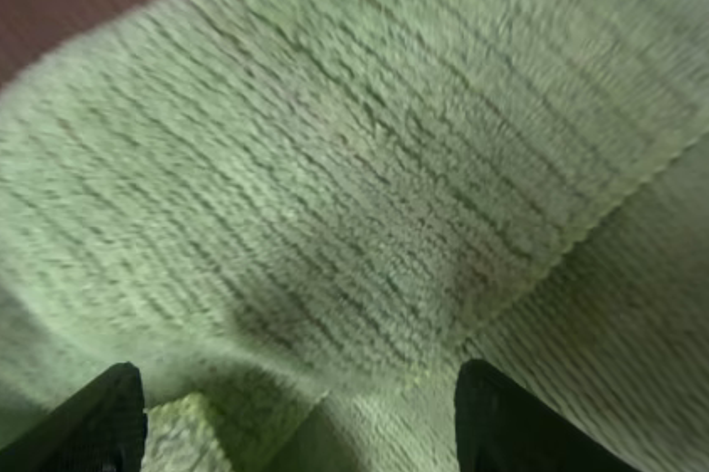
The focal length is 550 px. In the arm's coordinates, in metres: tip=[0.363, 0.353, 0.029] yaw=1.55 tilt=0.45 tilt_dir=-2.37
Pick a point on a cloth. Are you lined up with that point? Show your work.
Cloth: pixel (415, 155)
Going straight down, the gripper lands at: (342, 335)
Gap right in the image ≈ 0.016 m
Gap up in the image ≈ 0.042 m
Image right, in the arm's axes = (cos(yaw), sin(yaw)) = (cos(1.55), sin(1.55)) = (0.021, 1.000)
Image up, in the arm's axes = (-sin(yaw), cos(yaw)) = (-1.000, 0.021)
Move = gap right × image right + gap up × image up = 0.016 × (0.021, 1.000) + 0.042 × (-1.000, 0.021) = (-0.042, 0.017) m
Goal = tip + move = (0.363, 0.353) + (-0.042, 0.017) = (0.321, 0.370) m
Distance to move = √((-0.042)² + 0.017²) = 0.045 m
Lined up (within 0.02 m)? 0.045 ≥ 0.02, so no
